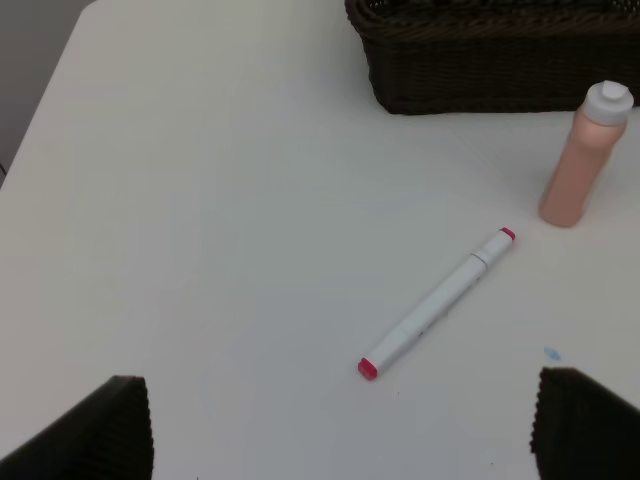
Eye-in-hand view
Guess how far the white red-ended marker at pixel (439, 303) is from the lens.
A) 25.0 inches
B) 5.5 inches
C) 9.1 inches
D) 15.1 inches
D
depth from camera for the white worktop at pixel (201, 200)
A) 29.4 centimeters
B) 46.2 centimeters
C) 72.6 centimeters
B
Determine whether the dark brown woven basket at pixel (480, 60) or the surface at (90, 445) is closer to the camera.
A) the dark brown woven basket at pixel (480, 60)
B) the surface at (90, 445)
B
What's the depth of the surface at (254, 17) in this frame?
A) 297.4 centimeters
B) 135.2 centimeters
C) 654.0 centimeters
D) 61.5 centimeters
D
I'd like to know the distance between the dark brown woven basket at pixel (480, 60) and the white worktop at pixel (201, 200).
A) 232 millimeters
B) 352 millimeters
A
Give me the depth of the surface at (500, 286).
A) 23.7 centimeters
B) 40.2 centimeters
B
